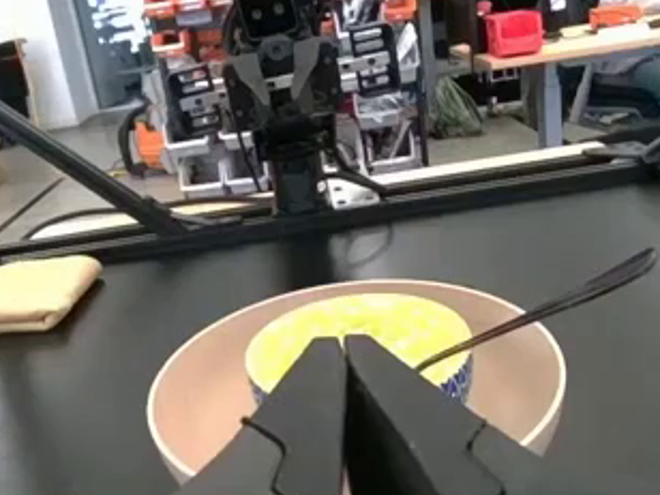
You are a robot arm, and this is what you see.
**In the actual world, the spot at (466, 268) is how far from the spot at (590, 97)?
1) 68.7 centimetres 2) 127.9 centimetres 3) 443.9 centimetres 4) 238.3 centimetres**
4

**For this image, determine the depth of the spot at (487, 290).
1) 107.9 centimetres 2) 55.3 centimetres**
2

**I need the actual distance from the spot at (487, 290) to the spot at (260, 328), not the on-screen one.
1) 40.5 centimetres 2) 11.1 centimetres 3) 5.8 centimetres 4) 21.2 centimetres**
4

